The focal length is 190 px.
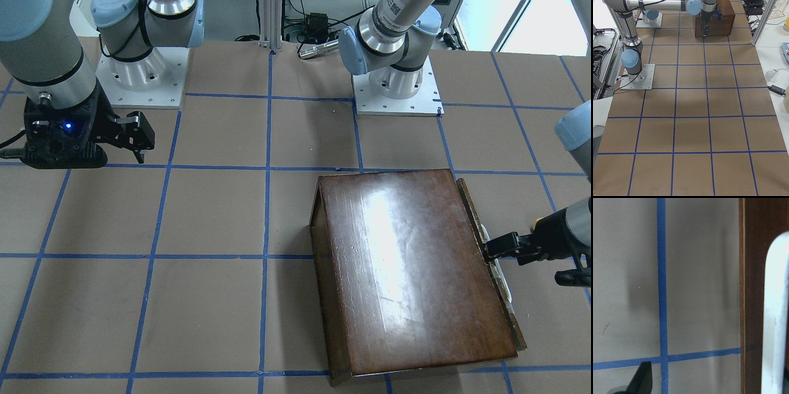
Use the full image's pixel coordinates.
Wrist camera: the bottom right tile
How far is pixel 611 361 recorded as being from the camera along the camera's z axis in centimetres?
24.4

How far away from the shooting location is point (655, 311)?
246 mm

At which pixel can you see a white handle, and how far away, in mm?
[773,320], 131 mm

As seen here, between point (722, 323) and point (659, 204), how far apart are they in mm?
176

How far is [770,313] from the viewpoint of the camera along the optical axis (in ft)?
0.44

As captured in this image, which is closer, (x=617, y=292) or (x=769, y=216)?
(x=769, y=216)

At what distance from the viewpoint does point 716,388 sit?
0.29 metres

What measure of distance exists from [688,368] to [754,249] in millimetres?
186

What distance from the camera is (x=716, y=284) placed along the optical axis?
260 mm

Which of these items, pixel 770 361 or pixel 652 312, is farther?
pixel 652 312

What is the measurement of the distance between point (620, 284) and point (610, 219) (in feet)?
0.24

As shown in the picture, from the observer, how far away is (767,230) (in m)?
0.20

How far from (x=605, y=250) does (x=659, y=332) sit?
121 millimetres

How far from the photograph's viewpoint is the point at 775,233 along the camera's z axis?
7.47 inches

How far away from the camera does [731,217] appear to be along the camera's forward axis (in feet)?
0.81

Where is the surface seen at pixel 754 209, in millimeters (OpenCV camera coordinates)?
(73, -99, 216)

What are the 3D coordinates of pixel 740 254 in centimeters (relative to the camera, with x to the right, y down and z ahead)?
(6.8, -5.7, 25.6)

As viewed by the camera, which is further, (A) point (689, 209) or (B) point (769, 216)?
(A) point (689, 209)
